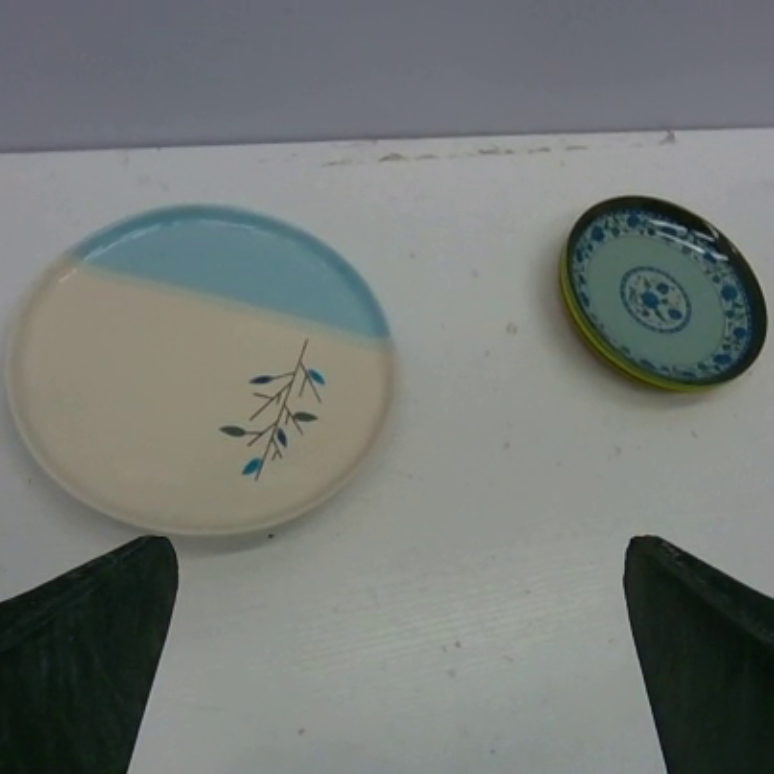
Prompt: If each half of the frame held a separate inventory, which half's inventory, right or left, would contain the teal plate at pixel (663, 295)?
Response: Right.

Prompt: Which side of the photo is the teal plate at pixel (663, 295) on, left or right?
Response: Right.

